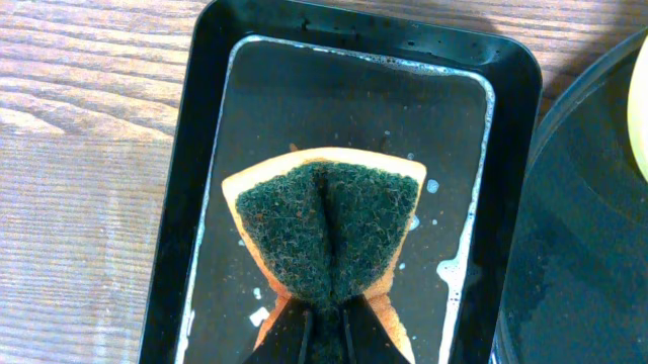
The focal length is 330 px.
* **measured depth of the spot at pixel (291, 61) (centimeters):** 21
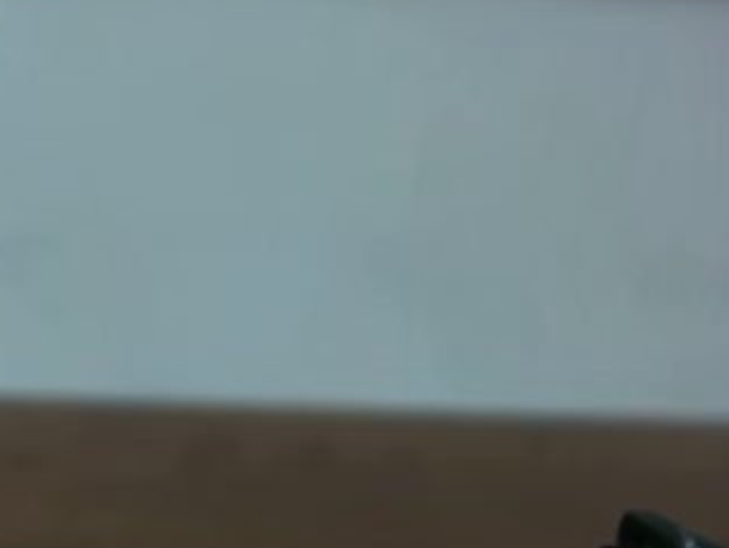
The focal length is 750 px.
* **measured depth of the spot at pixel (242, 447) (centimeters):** 59
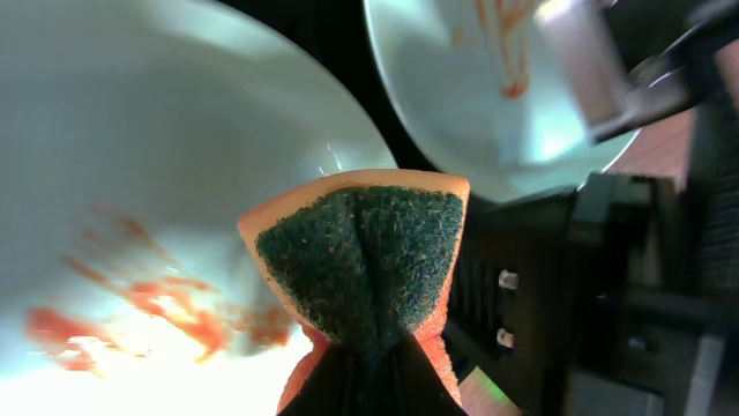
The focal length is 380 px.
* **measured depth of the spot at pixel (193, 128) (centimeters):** 11
